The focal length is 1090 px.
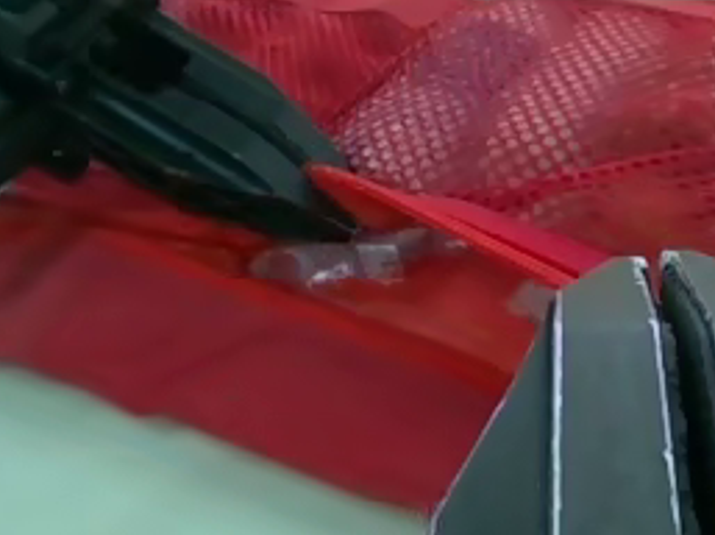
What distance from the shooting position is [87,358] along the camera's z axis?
0.806ft

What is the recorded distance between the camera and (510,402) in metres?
0.073

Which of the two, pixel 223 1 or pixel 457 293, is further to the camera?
pixel 223 1

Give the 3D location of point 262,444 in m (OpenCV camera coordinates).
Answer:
(-0.018, 0.034, 0.218)

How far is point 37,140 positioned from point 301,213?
6.3 centimetres

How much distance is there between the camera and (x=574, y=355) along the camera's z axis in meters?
0.074

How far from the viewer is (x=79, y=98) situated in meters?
0.245

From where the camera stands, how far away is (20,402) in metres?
0.246

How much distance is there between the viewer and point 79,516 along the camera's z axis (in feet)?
0.714

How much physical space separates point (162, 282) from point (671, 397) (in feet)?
0.618

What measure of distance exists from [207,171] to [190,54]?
0.101 ft

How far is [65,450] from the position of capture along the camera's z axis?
0.232 meters

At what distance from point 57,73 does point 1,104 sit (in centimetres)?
1.9

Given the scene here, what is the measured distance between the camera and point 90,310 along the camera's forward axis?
0.253m

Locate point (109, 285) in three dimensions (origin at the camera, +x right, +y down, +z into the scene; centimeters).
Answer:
(-5.4, 0.4, 25.5)

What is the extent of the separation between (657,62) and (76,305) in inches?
5.57

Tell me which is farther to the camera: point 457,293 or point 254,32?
point 254,32

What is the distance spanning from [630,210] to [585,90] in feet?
0.124

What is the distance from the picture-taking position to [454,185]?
0.234m

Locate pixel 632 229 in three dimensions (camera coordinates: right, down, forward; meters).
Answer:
(0.055, -0.008, 0.210)
